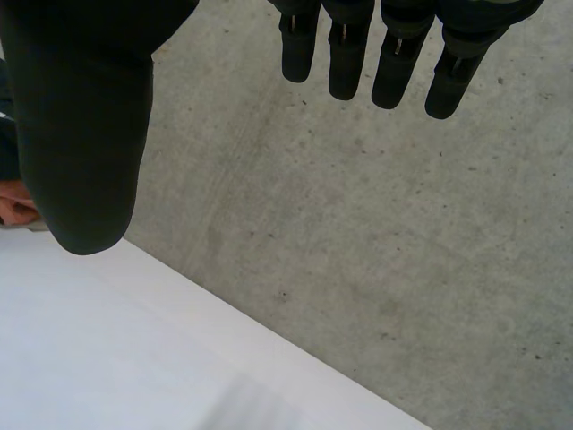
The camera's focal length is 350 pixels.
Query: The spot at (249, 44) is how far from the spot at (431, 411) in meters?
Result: Around 0.776m.
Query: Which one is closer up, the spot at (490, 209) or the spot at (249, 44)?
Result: It's the spot at (490, 209).
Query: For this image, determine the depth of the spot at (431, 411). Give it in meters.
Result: The camera is 0.640m from the spot at (431, 411).
